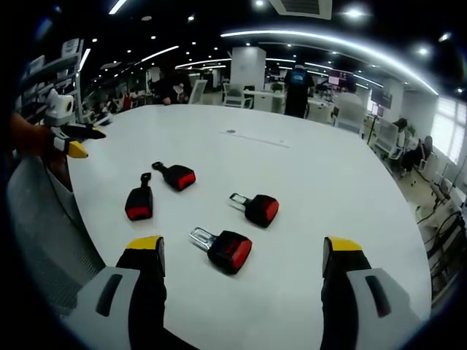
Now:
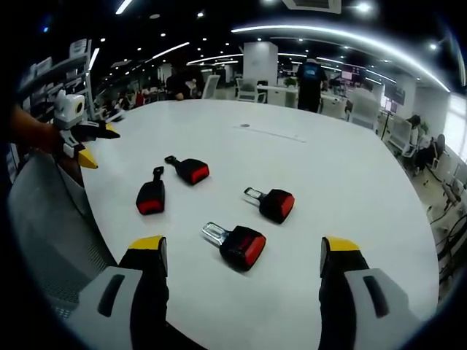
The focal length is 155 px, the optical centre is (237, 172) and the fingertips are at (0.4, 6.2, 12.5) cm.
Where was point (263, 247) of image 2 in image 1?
[249, 251]
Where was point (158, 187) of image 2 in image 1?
[146, 193]
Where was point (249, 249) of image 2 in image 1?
[236, 253]
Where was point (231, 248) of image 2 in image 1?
[218, 252]
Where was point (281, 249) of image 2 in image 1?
[267, 253]
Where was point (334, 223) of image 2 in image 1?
[320, 224]
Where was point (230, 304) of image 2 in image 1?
[220, 306]
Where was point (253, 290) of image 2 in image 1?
[242, 293]
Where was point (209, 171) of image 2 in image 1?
[195, 177]
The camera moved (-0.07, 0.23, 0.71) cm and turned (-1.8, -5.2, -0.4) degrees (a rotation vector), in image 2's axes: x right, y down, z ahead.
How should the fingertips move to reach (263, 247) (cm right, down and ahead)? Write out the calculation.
Match in image 1: (249, 251)
Lens distortion: small
Without the rotation = (249, 251) rotated by (1.8, 5.2, 0.4) degrees = (262, 246)
Shift in x = 262 - 263 = -1 px, too small to triangulate
Depth by eye ≈ 19.0 cm
Right of the camera ≈ 3.4 cm
Down from the camera ≈ 10.1 cm
Offset = (right, down, depth) - fingertips = (3.4, 10.1, 19.0) - (0.4, 6.2, 12.5) = (3.0, 3.9, 6.5) cm
If I closed now, would that point be between the fingertips? no
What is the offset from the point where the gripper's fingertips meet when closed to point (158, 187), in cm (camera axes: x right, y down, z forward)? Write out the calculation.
Match in image 1: (146, 193)
Lens distortion: too large to triangulate
Depth by eye ≈ 27.5 cm
Right of the camera ≈ -15.5 cm
Down from the camera ≈ 2.9 cm
Offset = (right, down, depth) - fingertips = (-15.5, 2.9, 27.5) - (0.4, 6.2, 12.5) = (-15.9, -3.3, 15.0) cm
If I closed now, would that point be between the fingertips? no
